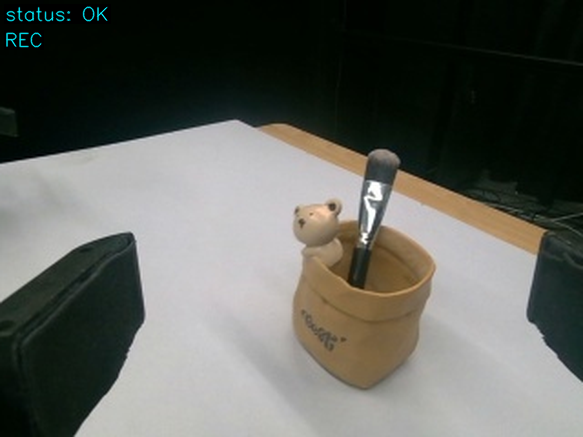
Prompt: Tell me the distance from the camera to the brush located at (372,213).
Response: 25.5 cm

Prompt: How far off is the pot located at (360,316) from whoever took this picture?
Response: 21.4 cm

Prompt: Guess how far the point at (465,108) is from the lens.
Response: 153.1 cm

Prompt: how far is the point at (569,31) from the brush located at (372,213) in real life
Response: 191.1 cm

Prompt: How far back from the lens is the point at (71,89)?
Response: 86.6 cm

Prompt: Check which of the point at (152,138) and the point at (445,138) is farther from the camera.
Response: the point at (445,138)

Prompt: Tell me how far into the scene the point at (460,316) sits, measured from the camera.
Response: 30.4 cm

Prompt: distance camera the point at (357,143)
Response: 172.6 cm

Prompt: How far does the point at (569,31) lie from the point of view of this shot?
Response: 161.1 cm

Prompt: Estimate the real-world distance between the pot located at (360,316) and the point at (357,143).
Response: 158.1 cm

